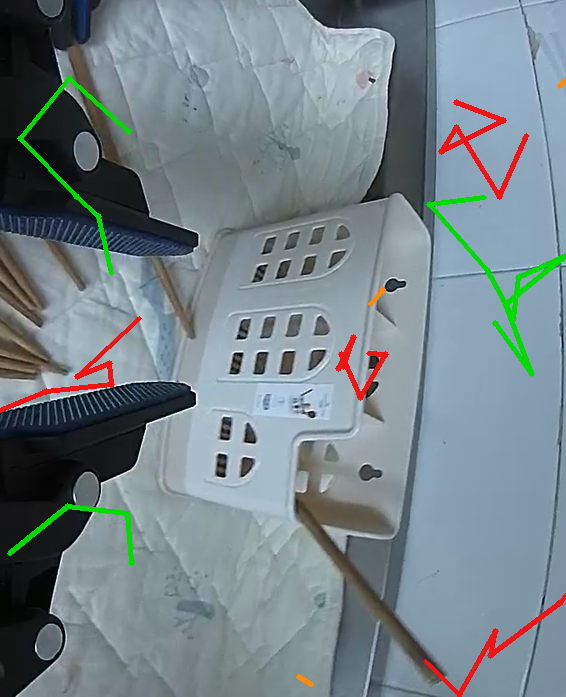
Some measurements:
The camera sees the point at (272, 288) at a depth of 31 centimetres.
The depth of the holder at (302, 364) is 28 centimetres.
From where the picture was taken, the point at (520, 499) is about 32 centimetres away.
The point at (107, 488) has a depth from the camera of 29 centimetres.
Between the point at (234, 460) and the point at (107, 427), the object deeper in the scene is the point at (234, 460).
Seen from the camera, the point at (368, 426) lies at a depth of 31 centimetres.
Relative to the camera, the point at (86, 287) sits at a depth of 28 centimetres.
